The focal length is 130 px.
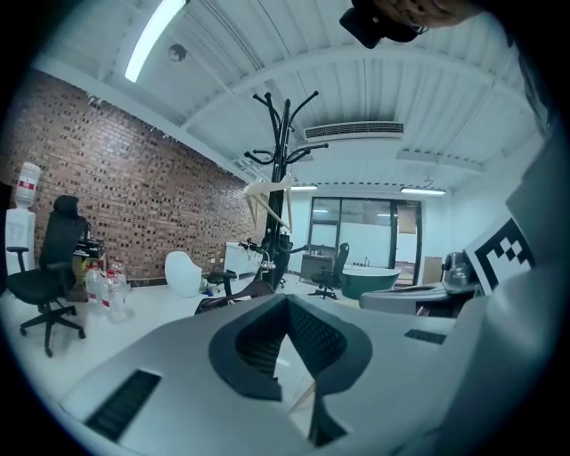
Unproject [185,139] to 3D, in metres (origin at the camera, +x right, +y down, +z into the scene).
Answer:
(-1.999, -1.636, 2.010)

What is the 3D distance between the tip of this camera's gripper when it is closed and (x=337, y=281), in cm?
294.5

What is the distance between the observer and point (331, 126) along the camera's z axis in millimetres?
1751

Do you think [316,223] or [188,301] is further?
[316,223]

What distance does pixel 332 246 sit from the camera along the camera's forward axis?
478.0 cm

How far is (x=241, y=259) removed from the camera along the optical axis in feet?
10.57

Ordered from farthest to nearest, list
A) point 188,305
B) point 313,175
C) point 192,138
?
point 313,175, point 192,138, point 188,305

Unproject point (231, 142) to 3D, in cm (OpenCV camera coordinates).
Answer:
(-125.0, -178.9, 259.4)

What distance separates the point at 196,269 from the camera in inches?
76.07

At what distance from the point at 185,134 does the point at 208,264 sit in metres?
2.86

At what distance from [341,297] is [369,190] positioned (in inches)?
138.06

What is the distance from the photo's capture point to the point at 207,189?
2676 millimetres

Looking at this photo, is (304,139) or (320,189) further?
(320,189)

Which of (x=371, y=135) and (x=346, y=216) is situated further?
(x=346, y=216)

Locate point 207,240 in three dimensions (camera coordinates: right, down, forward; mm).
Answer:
(-1808, 403, 2781)

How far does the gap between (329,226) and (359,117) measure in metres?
3.78

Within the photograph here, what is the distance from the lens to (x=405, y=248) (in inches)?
145.18

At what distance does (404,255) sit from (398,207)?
167.9cm

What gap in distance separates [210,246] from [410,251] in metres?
6.08

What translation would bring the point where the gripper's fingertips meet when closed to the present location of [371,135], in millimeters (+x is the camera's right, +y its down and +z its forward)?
(1305, -1403, 1559)

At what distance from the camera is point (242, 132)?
7.620 feet

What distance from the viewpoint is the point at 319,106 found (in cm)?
169.6

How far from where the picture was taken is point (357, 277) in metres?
2.73

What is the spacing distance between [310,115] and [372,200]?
12.769 feet

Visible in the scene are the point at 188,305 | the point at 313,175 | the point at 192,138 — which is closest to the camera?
the point at 188,305

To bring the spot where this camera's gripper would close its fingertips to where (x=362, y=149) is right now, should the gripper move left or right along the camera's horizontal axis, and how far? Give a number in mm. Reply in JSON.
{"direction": "right", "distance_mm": 1331}

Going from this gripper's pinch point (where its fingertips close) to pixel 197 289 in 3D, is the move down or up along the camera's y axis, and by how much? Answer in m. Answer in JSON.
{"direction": "down", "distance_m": 1.096}
